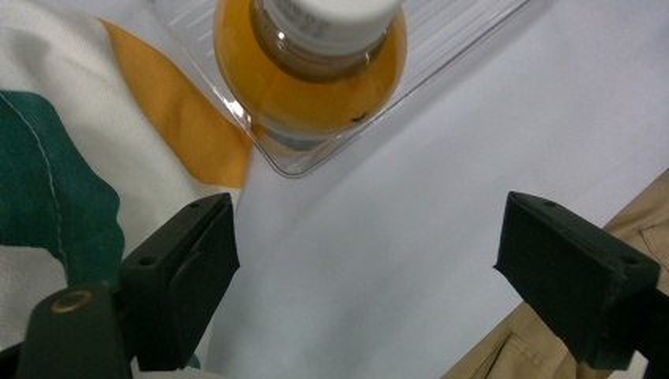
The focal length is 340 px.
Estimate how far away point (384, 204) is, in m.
0.243
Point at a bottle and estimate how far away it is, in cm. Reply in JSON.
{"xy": [310, 52], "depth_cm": 7.5}
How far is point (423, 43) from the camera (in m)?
0.243
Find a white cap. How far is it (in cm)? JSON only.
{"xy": [333, 27], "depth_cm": 6.4}
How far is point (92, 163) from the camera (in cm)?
12.3
